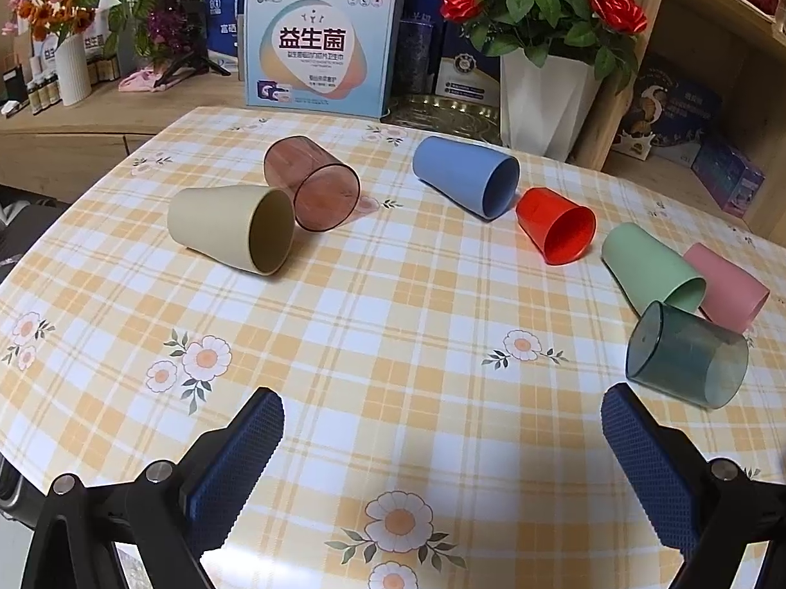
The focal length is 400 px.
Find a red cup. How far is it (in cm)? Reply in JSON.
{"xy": [558, 246], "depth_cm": 39.4}
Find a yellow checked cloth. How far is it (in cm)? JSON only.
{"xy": [444, 495], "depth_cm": 20.8}
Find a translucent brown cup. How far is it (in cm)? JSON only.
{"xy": [322, 188], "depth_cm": 33.0}
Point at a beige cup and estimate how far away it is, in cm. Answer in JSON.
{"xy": [244, 226], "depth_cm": 26.0}
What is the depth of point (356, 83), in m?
0.602
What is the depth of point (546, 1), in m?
0.351
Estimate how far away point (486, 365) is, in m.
0.283
